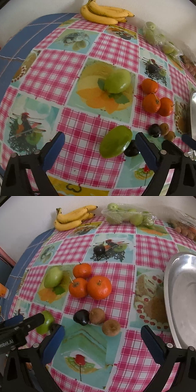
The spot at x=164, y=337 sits 11 cm from the camera.
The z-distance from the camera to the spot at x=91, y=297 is 17 cm.
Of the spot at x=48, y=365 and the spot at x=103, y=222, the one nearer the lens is the spot at x=48, y=365.
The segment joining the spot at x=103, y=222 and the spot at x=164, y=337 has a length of 39 cm.
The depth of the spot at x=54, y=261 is 24 cm.
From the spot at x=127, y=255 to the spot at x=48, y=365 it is 29 cm.
